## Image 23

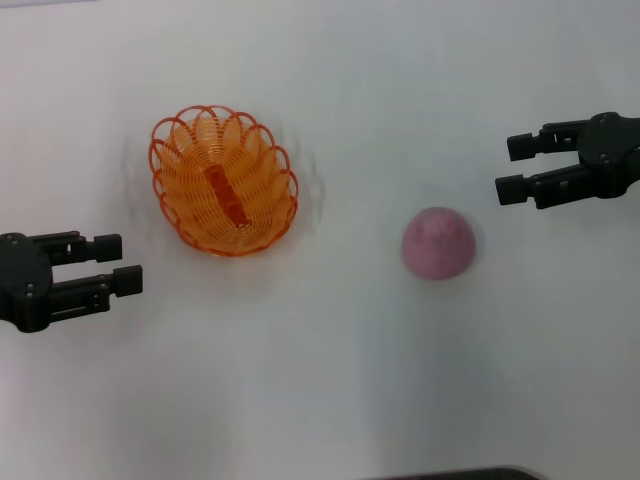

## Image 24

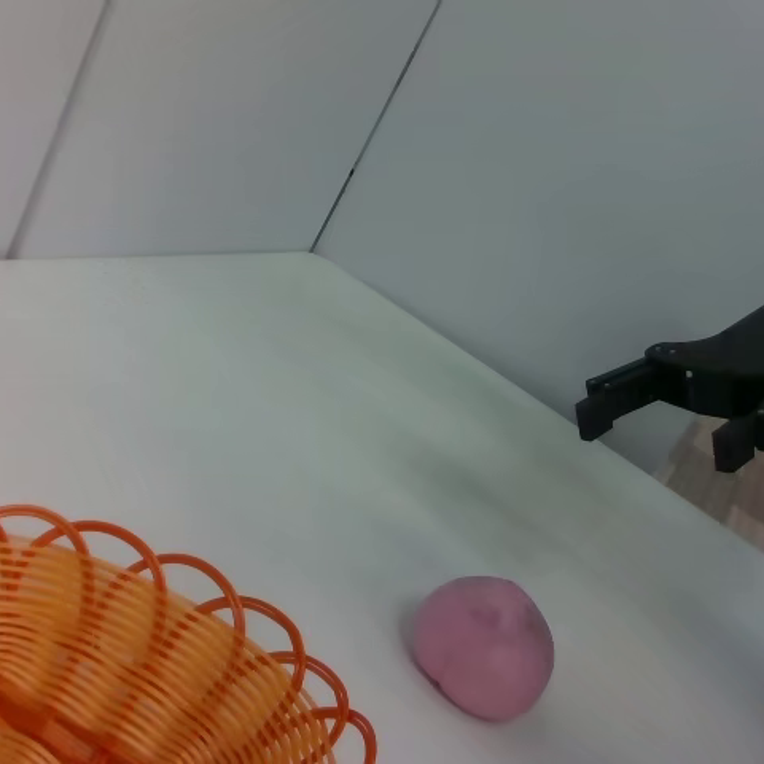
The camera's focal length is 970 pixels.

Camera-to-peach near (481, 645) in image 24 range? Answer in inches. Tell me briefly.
Close to 16.2 in.
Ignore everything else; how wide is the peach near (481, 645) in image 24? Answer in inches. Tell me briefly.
Probably around 2.5 in.
